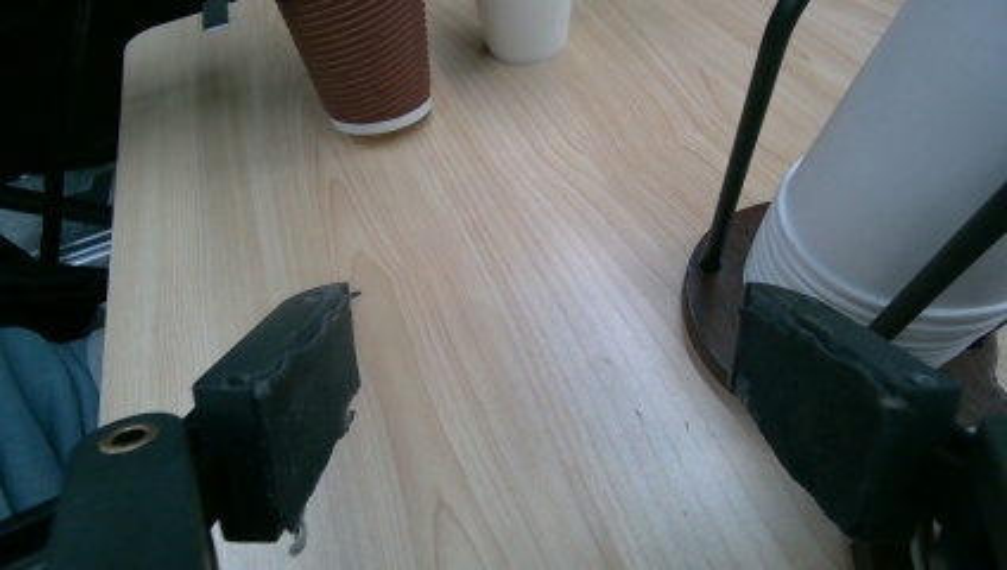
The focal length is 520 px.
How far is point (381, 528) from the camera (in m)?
0.181
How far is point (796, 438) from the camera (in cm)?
7.7
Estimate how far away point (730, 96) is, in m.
0.291
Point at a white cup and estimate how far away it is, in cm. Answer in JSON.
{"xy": [526, 24], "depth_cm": 30.9}
